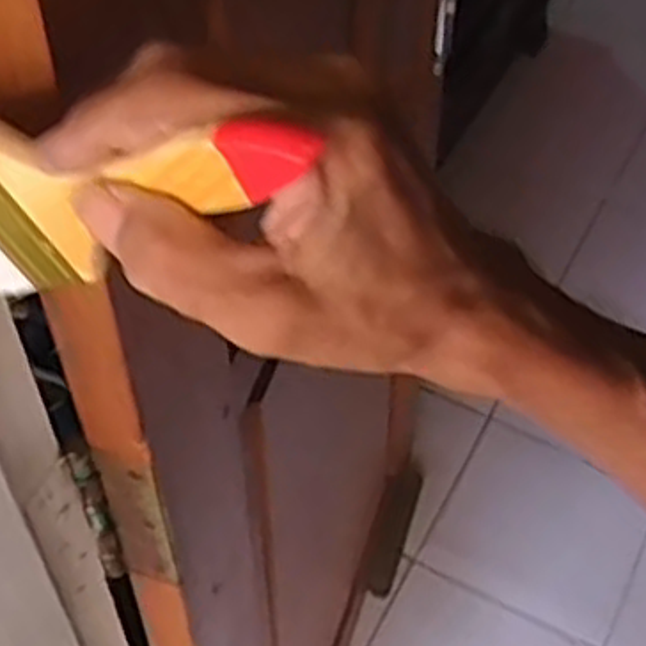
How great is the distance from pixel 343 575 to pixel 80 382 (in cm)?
108.4

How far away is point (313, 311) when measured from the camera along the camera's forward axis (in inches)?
10.36

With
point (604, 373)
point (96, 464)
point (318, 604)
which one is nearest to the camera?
point (604, 373)

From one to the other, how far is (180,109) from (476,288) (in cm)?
9.8

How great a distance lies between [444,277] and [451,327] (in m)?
0.015

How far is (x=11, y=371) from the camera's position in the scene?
0.432 metres

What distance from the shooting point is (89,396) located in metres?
0.466

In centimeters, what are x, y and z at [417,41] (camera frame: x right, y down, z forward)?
(9.4, -27.8, 101.4)

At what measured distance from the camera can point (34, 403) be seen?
0.457m

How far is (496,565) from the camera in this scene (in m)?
1.594

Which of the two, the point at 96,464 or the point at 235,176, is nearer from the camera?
the point at 235,176

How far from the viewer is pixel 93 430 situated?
48.9 centimetres

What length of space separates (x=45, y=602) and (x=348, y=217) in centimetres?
34.8

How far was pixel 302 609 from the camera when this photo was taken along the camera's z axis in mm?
1407

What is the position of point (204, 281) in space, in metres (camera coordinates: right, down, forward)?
(-0.029, -0.010, 0.254)

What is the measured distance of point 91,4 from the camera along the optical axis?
1.080 feet

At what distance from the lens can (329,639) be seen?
1457mm

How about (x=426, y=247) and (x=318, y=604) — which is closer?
(x=426, y=247)

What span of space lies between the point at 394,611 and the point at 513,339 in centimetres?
132.9

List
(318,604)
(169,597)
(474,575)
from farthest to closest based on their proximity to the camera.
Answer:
(474,575) → (318,604) → (169,597)

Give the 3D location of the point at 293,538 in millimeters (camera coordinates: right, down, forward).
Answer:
(-40, 293, 1425)

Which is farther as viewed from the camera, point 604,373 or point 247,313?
point 604,373

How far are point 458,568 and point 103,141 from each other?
1.447m
